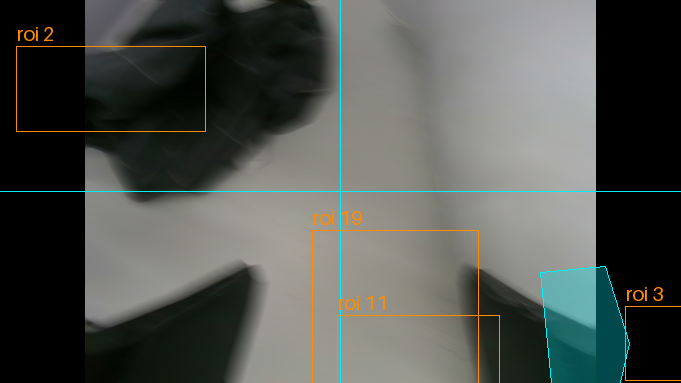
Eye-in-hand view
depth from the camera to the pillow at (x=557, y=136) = 223 millimetres
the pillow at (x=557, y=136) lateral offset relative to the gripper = 109 millimetres to the right
